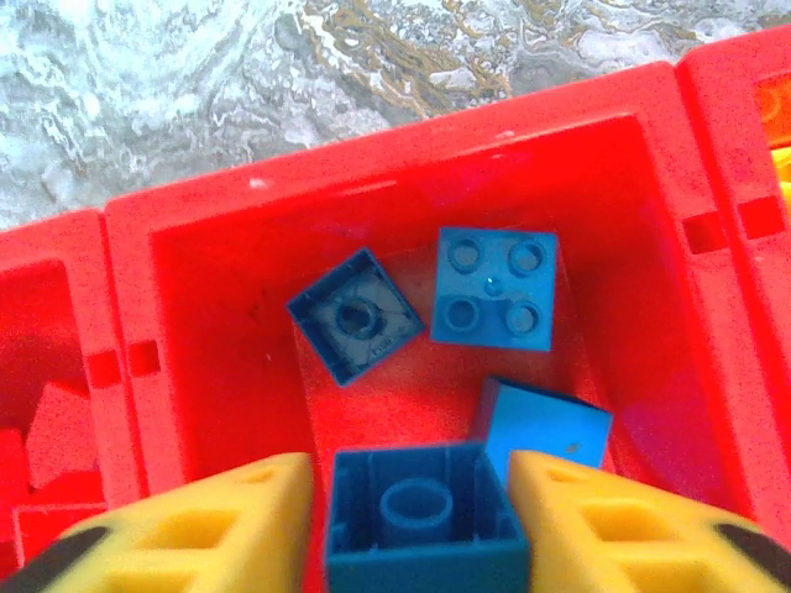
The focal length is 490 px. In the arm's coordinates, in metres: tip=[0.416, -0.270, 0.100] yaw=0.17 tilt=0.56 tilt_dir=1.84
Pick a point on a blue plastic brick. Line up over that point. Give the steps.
Blue plastic brick: at (355, 318)
Where the gripper would land: (408, 478)
Error right in the picture: about -0.020 m
Error up in the picture: about 0.035 m
Picture right, in the arm's axes = (cos(yaw), sin(yaw)) = (cos(0.17), sin(0.17)) = (0.986, 0.169)
Picture up, in the arm's axes = (-sin(yaw), cos(yaw)) = (-0.169, 0.986)
Move = error right * picture right + error up * picture up = -0.020 * (0.986, 0.169) + 0.035 * (-0.169, 0.986) = (-0.026, 0.031) m
Target = tip + move = (0.416, -0.270) + (-0.026, 0.031) = (0.390, -0.239) m
Distance to move = sqrt((-0.026)^2 + 0.031^2) = 0.040 m
Lined up already (within 0.02 m)? 0.040 >= 0.02, so no
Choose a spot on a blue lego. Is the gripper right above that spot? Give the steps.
Blue lego: at (496, 274)
Where the gripper would land: (408, 478)
Error right in the picture: about 0.022 m
Error up in the picture: about 0.045 m
Picture right, in the arm's axes = (cos(yaw), sin(yaw)) = (cos(0.17), sin(0.17)) = (0.986, 0.169)
Picture up, in the arm's axes = (-sin(yaw), cos(yaw)) = (-0.169, 0.986)
Move = error right * picture right + error up * picture up = 0.022 * (0.986, 0.169) + 0.045 * (-0.169, 0.986) = (0.014, 0.048) m
Target = tip + move = (0.416, -0.270) + (0.014, 0.048) = (0.430, -0.222) m
Distance to move = sqrt(0.014^2 + 0.048^2) = 0.050 m
Lined up (within 0.02 m)? 0.050 >= 0.02, so no
